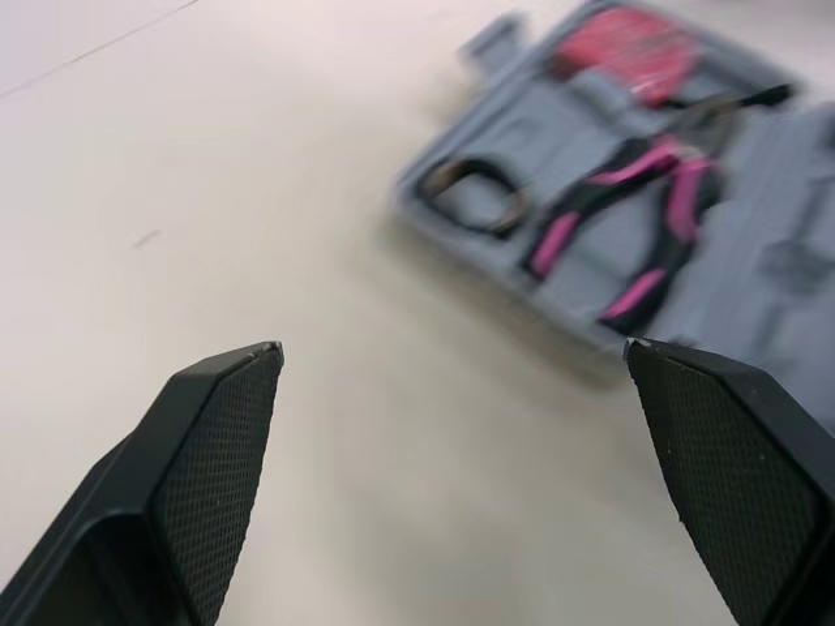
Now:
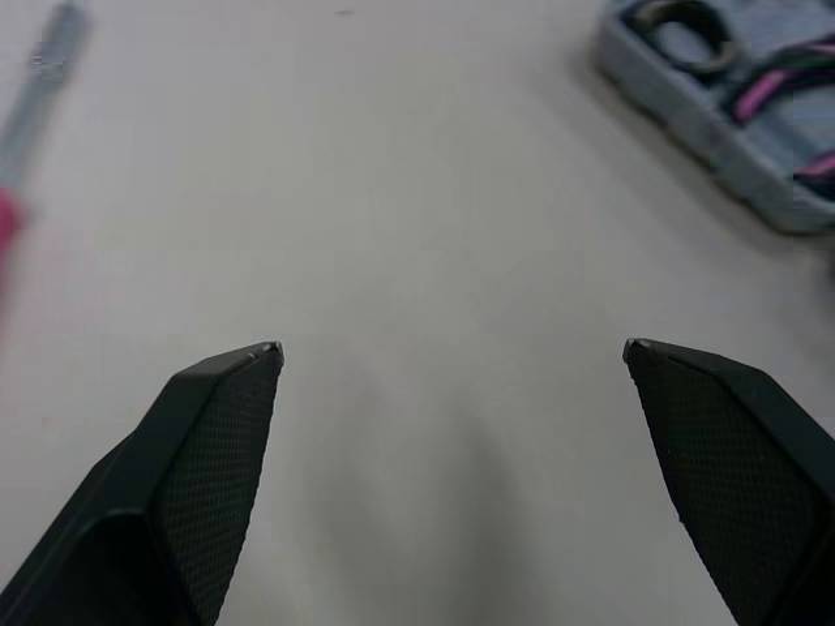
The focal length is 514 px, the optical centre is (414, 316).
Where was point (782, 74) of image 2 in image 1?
[569, 219]
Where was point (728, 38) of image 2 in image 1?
[517, 186]
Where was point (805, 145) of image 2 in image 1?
[607, 276]
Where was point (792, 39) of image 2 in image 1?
[579, 169]
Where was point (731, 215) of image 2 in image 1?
[552, 365]
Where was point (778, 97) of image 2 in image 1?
[573, 236]
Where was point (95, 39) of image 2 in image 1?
out of view
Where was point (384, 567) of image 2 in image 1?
out of view
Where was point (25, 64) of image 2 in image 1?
out of view
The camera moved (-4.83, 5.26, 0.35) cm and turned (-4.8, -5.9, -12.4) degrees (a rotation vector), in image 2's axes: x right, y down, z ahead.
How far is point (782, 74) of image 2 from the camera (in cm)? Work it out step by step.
Same point in image 1: (569, 219)
Lens distortion: too large to triangulate
Depth by eye ≈ 19.0 cm
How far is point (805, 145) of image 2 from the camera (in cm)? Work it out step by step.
Same point in image 1: (607, 276)
Lens distortion: too large to triangulate
Depth by eye ≈ 19.4 cm
